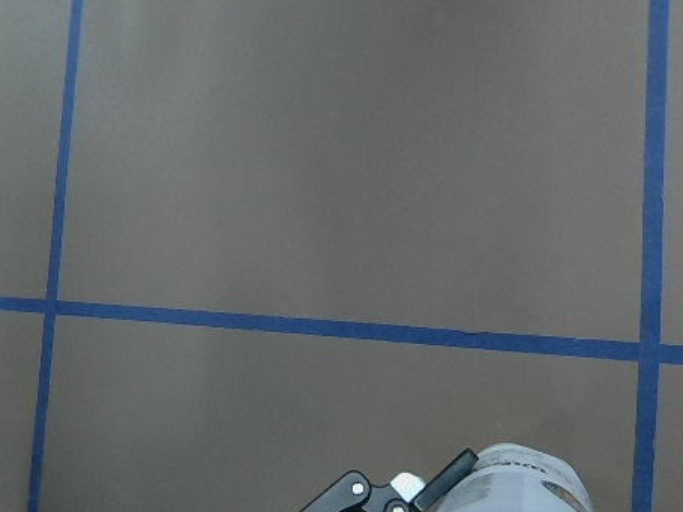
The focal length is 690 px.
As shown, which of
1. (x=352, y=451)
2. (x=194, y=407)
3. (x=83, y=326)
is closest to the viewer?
(x=352, y=451)

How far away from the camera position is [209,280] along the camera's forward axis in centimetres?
46.1

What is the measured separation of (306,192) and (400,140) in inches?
2.66

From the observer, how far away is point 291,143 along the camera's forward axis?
1.472ft

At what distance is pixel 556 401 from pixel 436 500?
0.396ft

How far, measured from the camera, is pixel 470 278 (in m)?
0.398

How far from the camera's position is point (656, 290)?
361mm

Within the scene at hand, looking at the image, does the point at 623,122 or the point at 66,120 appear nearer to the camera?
the point at 623,122

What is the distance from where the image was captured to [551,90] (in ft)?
1.287

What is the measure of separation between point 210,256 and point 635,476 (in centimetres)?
28.8

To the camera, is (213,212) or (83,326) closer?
(213,212)

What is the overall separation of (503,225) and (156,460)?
10.80 inches

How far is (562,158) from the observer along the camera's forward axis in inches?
15.21

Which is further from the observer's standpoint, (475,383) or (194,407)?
(194,407)

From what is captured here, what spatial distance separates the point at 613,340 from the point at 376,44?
226mm

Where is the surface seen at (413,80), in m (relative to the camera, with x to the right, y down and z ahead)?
(0.044, -0.106, 0.423)

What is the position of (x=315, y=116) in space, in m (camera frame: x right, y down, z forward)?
(-0.016, -0.088, 0.444)

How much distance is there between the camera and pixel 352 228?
428mm

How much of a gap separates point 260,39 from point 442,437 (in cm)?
28.0

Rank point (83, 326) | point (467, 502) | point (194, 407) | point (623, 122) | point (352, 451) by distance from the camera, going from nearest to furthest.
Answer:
point (467, 502)
point (623, 122)
point (352, 451)
point (194, 407)
point (83, 326)

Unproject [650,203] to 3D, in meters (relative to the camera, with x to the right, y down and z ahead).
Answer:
(0.165, -0.028, 0.367)

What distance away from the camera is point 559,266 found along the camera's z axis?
38.1 centimetres

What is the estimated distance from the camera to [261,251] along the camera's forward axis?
0.449 meters
